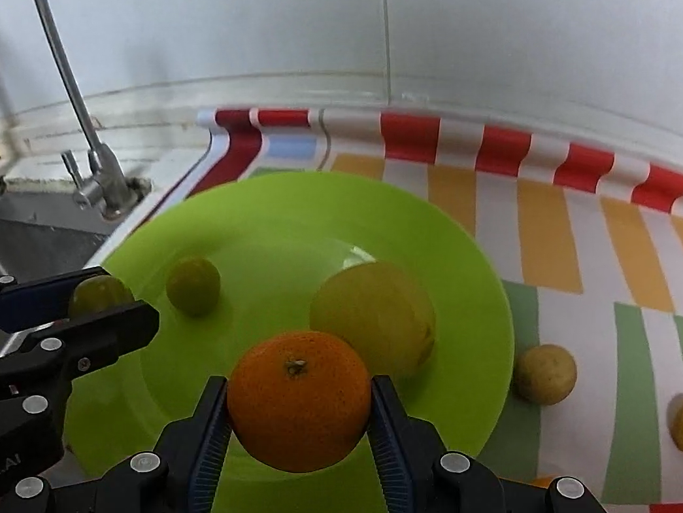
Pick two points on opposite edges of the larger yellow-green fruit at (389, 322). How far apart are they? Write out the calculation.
Actual size ≈ 4.9 cm
Edges: (330, 276), (430, 355)
Size in the image = √((430 − 330)² + (355 − 276)²) = 127 px
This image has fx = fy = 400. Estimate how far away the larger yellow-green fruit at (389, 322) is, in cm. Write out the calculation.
Distance = focal length × actual size / size in the image = 400 × 4.9 / 127 = 15.4 cm
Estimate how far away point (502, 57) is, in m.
0.23
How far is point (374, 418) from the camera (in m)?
0.10
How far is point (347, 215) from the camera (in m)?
0.24
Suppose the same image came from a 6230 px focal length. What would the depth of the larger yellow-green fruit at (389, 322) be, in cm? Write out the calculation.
Distance = focal length × actual size / size in the image = 6230 × 4.9 / 127 = 240.4 cm
